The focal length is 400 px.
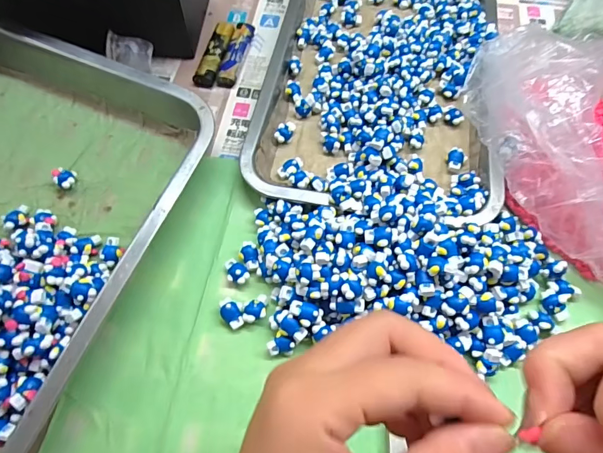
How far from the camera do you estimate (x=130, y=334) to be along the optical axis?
0.284 m

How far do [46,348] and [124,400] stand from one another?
0.059 metres

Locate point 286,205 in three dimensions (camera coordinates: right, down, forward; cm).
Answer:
(-1.1, -1.6, 31.2)

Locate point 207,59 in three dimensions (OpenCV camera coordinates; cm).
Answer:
(-9.1, -16.2, 39.1)

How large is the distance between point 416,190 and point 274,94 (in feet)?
0.517

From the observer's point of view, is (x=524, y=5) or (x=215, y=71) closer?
(x=215, y=71)

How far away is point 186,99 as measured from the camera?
326 mm

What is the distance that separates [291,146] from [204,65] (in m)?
0.123

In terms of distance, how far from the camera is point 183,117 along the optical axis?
34.1 centimetres

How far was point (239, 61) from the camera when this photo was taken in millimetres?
391

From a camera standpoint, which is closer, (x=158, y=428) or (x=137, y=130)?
(x=158, y=428)

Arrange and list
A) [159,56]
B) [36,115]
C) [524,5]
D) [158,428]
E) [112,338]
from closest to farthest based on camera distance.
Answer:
[158,428], [112,338], [36,115], [159,56], [524,5]

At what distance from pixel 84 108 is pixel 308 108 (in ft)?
0.658

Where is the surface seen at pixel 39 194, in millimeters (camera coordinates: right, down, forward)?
(-209, -26, 322)

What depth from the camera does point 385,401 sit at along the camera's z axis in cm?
13.5

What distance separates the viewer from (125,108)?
1.160 feet

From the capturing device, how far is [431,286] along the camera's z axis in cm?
26.8

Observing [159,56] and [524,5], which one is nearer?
[159,56]

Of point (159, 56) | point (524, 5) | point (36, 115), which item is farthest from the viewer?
point (524, 5)

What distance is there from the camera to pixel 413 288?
0.892ft

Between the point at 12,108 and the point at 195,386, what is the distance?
0.290 m

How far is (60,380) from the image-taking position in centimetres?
23.1

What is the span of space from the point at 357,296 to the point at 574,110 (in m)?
0.194
